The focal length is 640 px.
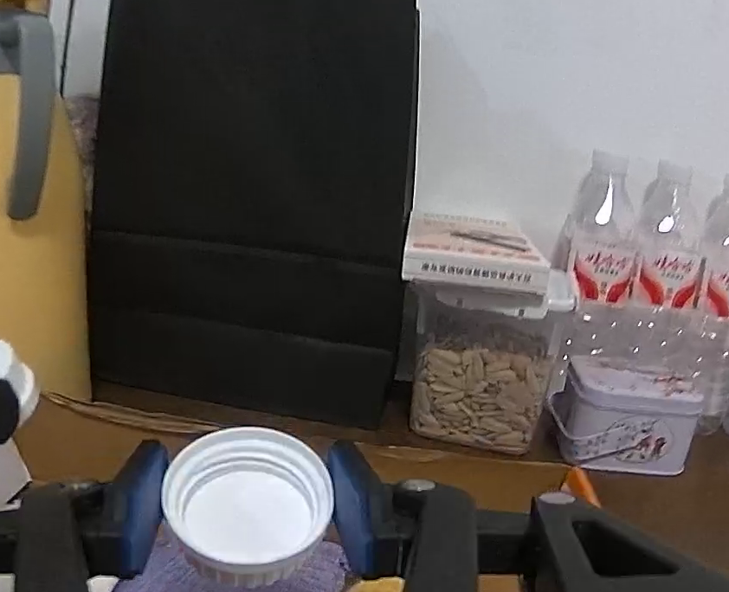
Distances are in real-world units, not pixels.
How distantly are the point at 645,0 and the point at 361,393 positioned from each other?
0.42 m

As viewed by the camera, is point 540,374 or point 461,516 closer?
point 461,516

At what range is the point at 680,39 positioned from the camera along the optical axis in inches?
19.56

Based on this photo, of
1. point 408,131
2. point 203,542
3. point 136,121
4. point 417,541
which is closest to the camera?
point 417,541

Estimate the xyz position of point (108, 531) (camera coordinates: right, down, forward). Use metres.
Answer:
(-0.037, 0.035, 0.085)

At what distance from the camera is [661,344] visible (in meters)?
0.51

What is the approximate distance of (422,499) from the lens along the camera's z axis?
0.318 ft

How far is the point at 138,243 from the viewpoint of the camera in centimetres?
49.1

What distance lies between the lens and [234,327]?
19.37 inches

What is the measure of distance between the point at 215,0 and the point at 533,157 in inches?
11.67

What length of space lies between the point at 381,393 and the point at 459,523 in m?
0.40

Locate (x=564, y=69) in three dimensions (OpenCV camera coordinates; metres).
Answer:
(0.180, -0.194, 0.521)

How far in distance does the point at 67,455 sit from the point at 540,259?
32.3 centimetres

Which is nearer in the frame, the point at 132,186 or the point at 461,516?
the point at 461,516

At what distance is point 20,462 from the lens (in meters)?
0.33

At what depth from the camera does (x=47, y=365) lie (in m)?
0.40

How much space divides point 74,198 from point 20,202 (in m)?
0.06

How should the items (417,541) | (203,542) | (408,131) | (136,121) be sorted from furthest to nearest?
(136,121), (408,131), (203,542), (417,541)

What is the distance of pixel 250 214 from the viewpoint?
0.47 metres

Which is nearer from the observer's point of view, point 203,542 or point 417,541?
point 417,541

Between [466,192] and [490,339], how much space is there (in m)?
0.16

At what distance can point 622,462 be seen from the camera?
45.0cm

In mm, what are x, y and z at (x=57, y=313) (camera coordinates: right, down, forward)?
(-207, 12, 402)
